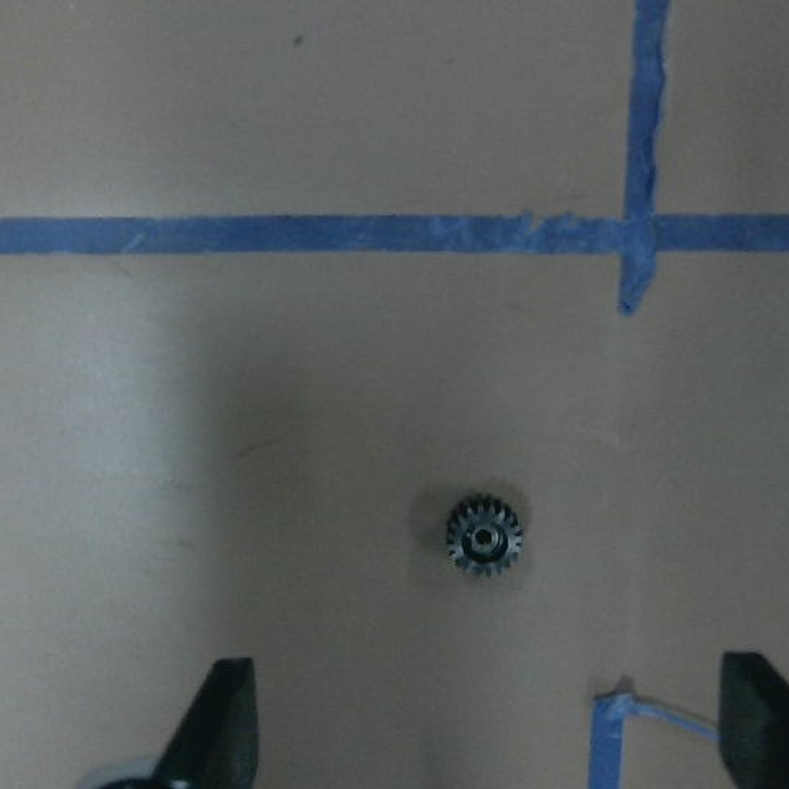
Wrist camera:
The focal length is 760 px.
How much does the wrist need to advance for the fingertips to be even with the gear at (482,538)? About 0.063 metres.
